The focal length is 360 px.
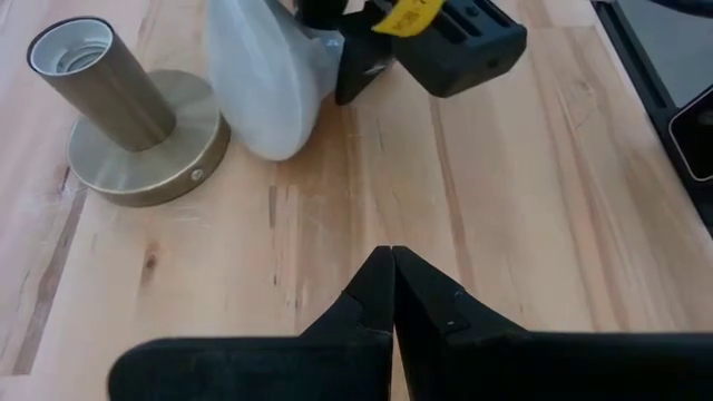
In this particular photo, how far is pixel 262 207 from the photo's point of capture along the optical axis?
217mm

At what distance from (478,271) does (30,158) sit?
0.970 ft

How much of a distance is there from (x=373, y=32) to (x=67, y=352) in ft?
0.736

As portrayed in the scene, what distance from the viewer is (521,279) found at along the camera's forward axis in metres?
0.192

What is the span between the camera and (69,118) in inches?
9.98

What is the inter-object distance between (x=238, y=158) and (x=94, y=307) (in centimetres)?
11.5

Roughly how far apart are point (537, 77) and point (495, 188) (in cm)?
9.9

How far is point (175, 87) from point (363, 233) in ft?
0.544

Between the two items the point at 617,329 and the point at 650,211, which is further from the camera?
the point at 650,211

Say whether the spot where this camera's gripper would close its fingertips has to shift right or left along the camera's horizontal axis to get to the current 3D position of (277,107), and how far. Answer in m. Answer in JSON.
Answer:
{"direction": "left", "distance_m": 0.051}

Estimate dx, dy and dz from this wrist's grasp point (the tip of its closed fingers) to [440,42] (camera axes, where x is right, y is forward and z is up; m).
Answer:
(0.024, 0.040, 0.086)

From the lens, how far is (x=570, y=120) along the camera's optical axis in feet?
0.776

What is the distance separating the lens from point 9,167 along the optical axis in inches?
9.31

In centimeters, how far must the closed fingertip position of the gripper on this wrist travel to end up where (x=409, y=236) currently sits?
9.8

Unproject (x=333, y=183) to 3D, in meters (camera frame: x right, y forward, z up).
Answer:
(-0.016, 0.222, 0.013)

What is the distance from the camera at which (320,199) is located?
21.8 centimetres

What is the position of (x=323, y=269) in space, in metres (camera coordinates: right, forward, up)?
(-0.020, 0.199, -0.036)

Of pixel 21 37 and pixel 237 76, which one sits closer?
pixel 237 76

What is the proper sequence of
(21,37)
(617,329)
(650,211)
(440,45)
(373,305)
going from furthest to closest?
1. (21,37)
2. (650,211)
3. (617,329)
4. (440,45)
5. (373,305)

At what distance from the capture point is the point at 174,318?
19.0 centimetres

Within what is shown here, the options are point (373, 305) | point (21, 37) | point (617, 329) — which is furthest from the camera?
point (21, 37)

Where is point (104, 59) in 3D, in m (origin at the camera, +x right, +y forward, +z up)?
(-0.123, 0.172, 0.070)

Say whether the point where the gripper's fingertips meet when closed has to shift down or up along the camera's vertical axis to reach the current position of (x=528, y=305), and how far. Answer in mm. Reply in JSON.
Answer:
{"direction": "down", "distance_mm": 34}

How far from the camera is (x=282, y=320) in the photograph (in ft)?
0.616

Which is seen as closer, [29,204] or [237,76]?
[237,76]

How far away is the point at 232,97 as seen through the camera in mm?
198
